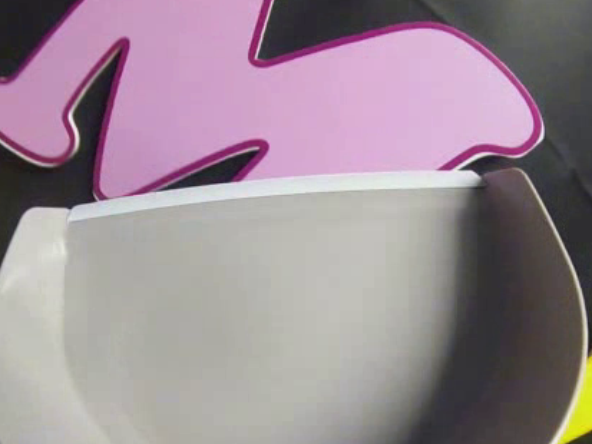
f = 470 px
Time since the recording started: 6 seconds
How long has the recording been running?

The recording has been running for 6 seconds.

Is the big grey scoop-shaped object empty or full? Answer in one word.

Empty

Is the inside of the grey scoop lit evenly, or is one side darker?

It is lit unevenly, with the right side in darker shadow.

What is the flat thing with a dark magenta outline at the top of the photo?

It is a pink cutout with an irregular, curvy shape.

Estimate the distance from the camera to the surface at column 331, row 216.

16.6 centimetres.

